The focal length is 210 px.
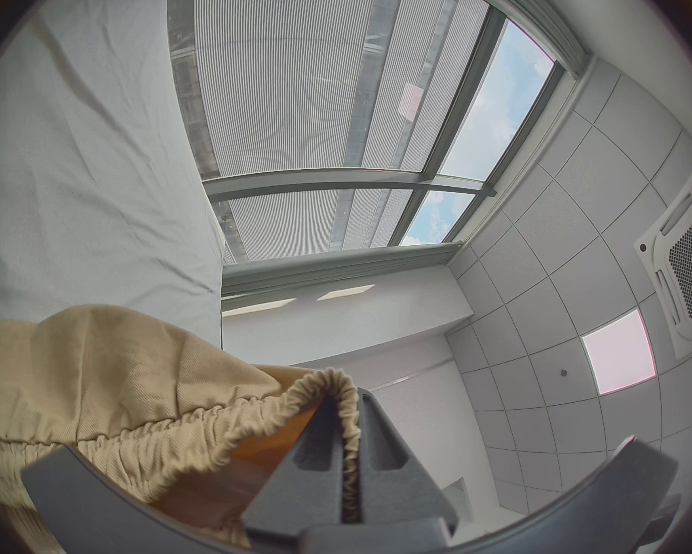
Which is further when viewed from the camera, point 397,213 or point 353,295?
point 353,295

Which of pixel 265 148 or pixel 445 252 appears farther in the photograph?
pixel 445 252

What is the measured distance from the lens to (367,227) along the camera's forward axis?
1858 mm

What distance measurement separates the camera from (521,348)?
170.9 cm

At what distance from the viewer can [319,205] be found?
1.481 metres

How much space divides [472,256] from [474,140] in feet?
4.524

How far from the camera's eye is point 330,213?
5.215ft

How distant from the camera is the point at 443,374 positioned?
262.5cm

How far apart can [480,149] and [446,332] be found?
248.5 cm

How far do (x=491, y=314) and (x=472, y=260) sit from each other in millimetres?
692

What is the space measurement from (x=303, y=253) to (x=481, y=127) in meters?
1.900

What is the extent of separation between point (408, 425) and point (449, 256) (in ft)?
7.474

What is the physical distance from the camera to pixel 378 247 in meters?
2.076

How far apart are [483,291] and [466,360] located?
3.539 ft

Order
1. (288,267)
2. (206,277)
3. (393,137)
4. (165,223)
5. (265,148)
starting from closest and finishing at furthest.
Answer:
(165,223)
(206,277)
(265,148)
(393,137)
(288,267)

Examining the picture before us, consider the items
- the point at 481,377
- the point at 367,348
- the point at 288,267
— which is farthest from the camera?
the point at 481,377

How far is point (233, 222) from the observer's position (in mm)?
1340

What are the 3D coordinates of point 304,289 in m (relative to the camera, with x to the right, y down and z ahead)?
(-0.439, 0.135, 2.154)

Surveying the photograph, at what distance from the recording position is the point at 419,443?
2117 millimetres

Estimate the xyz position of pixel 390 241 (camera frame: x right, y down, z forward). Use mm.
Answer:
(482, -381, 2194)

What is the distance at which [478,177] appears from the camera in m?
1.756

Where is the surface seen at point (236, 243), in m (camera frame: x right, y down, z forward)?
(-0.870, -0.267, 1.511)

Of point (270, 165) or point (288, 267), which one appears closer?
point (270, 165)
